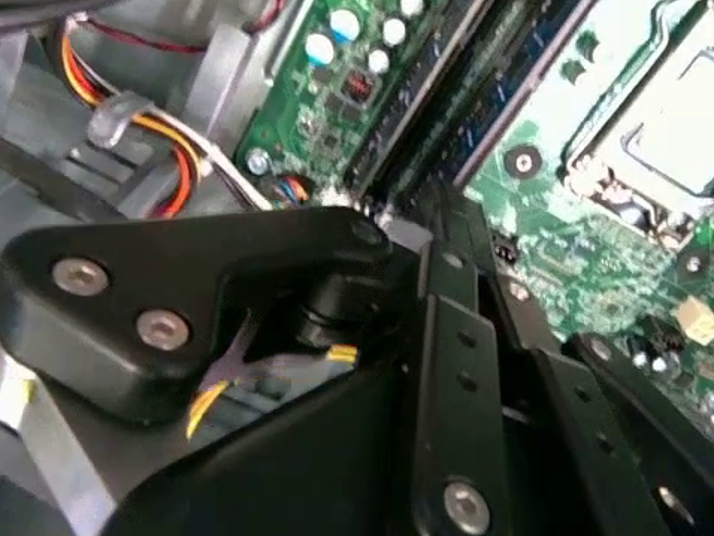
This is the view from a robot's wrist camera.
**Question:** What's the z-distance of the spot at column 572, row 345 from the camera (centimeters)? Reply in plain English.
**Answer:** The range from the camera to the spot at column 572, row 345 is 11.8 cm.

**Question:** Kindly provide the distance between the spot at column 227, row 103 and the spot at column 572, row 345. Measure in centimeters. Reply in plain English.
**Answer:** Taking depth into account, the spot at column 227, row 103 and the spot at column 572, row 345 are 13.1 cm apart.

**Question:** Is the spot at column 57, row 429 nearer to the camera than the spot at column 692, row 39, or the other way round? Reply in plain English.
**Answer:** Of the spot at column 692, row 39 and the spot at column 57, row 429, the shallower in depth is the spot at column 57, row 429.

